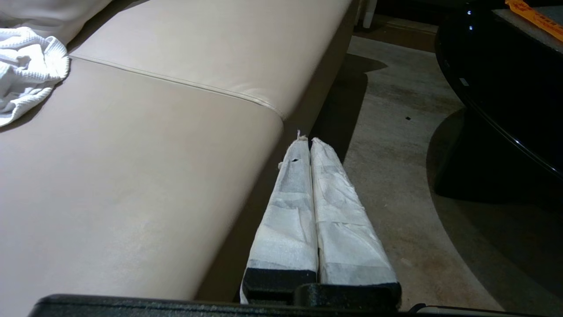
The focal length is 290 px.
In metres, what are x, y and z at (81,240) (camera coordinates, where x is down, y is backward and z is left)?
(0.085, -0.304, 0.217)

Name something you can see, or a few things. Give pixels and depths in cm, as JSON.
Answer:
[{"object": "floor", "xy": [395, 145], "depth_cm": 103.0}, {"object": "sofa", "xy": [153, 131], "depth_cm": 42.0}]

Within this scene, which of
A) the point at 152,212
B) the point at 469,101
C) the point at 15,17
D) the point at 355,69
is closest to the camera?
the point at 152,212

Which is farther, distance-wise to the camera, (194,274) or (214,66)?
(214,66)

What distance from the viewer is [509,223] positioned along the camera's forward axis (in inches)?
32.74

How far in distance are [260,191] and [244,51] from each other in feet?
1.086

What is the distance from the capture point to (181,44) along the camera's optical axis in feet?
1.967

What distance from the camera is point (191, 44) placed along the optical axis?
0.600 m

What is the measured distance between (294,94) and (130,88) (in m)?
0.287

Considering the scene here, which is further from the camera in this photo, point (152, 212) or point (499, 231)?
point (499, 231)

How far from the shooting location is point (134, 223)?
12.60 inches

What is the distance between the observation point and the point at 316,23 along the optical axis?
68.2 cm

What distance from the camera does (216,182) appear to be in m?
0.366

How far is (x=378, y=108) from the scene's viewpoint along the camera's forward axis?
116.6 cm

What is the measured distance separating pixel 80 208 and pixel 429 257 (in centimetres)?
79.0

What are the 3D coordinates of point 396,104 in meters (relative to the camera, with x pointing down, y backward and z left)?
(-0.242, -1.185, -0.478)

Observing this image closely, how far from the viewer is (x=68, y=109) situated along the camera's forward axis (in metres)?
0.447

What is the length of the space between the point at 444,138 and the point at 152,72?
1.003 meters
